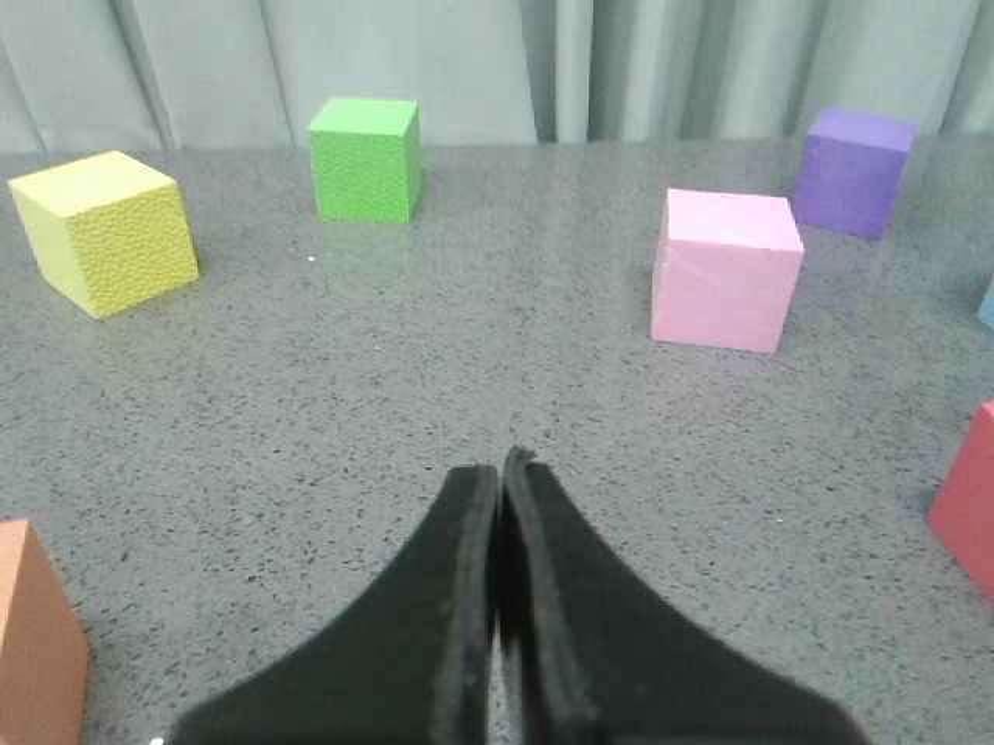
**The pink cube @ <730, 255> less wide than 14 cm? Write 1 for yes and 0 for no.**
1

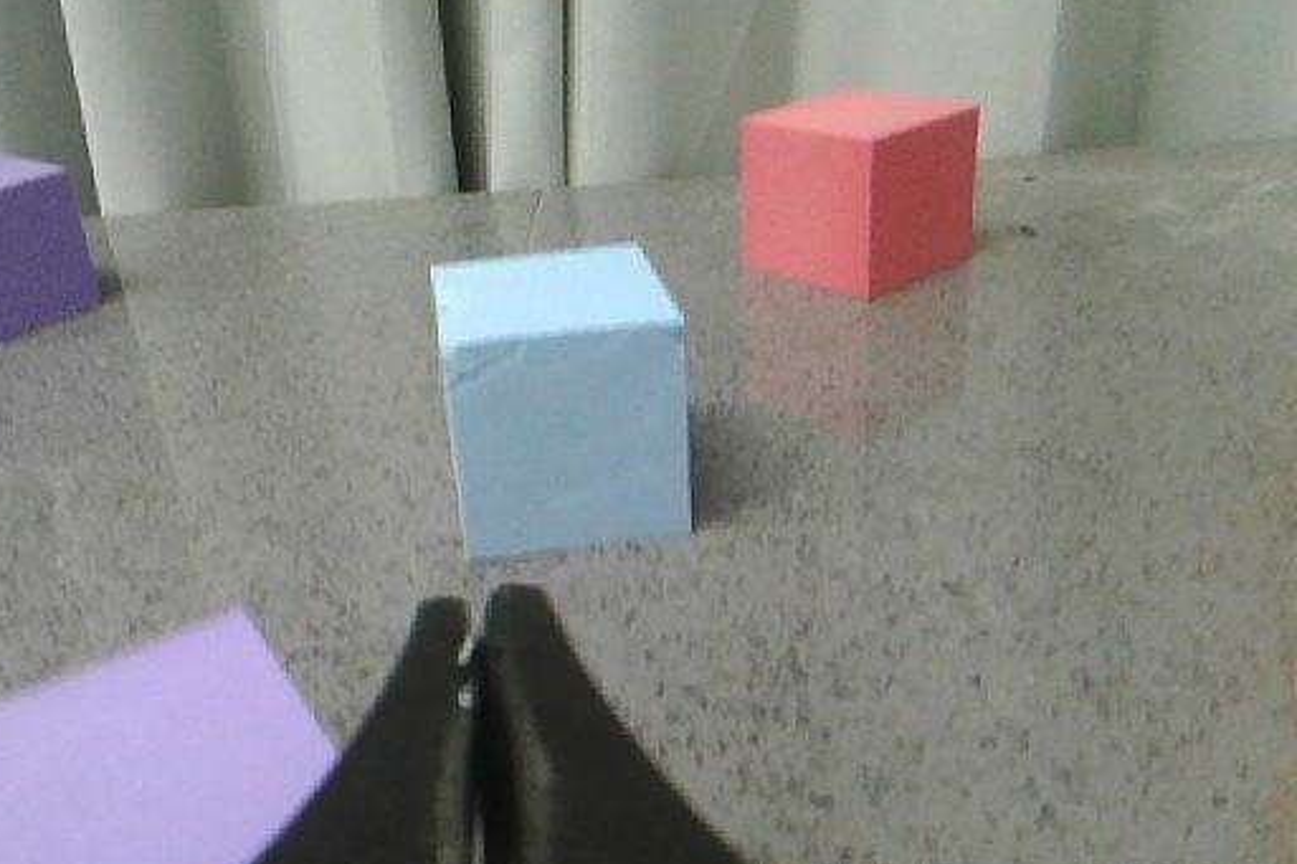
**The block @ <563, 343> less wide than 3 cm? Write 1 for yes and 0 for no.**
0

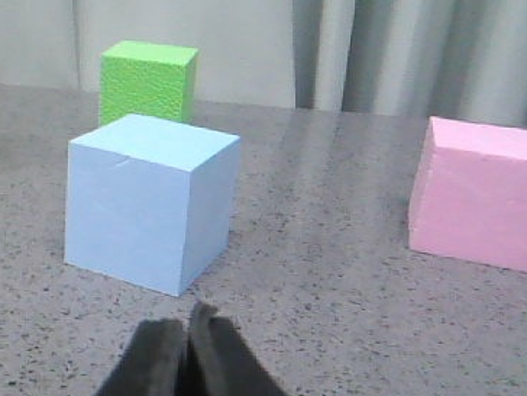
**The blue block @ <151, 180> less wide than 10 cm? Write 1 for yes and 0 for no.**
1

